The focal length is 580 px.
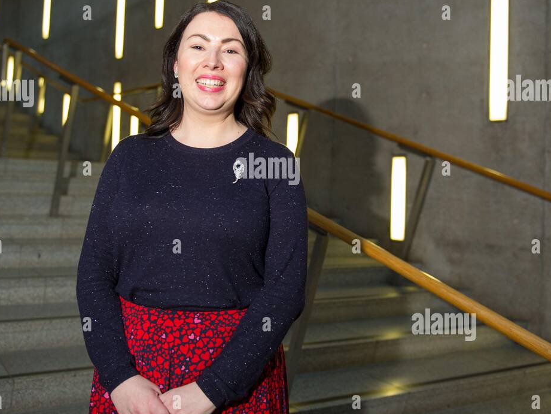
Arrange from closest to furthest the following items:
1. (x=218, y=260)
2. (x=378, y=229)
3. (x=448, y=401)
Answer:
1. (x=218, y=260)
2. (x=448, y=401)
3. (x=378, y=229)

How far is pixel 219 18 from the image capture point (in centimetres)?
132

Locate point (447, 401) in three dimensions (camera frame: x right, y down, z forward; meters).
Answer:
(0.85, 0.97, 2.90)

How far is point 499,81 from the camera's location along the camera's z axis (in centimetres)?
383

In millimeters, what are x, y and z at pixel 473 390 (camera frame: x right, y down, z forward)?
(1013, 937, 2996)

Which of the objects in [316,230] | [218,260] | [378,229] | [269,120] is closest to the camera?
[218,260]

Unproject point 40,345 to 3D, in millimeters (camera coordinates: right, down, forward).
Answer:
(-1087, 640, 2678)

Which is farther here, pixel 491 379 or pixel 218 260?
pixel 491 379

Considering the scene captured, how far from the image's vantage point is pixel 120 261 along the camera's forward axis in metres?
1.30

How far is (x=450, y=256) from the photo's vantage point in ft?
13.7

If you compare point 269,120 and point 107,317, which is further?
point 269,120

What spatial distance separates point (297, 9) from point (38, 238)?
314cm

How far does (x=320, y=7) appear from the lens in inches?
201

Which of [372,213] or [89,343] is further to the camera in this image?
[372,213]

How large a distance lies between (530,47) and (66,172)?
3679mm

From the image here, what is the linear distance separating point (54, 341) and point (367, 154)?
9.38 ft

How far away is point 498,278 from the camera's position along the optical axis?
390cm

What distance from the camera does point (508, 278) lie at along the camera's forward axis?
3.85 m

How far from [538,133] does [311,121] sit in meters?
1.88

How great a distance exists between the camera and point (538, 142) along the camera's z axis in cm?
367

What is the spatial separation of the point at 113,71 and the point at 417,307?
5881 mm

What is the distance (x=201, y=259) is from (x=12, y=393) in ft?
4.93

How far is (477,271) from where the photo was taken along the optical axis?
13.1ft
